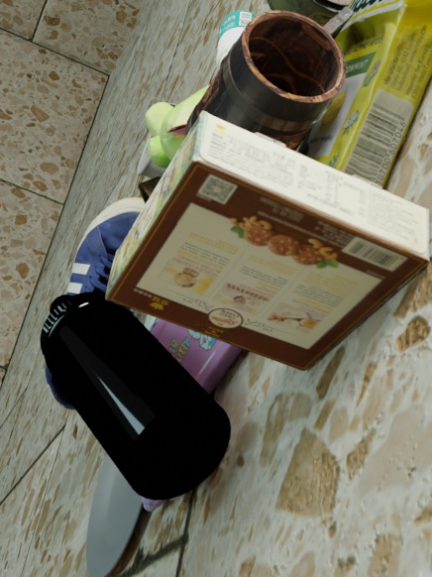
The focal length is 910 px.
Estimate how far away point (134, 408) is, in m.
0.69
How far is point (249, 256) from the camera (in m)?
0.52
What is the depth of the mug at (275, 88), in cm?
64.2
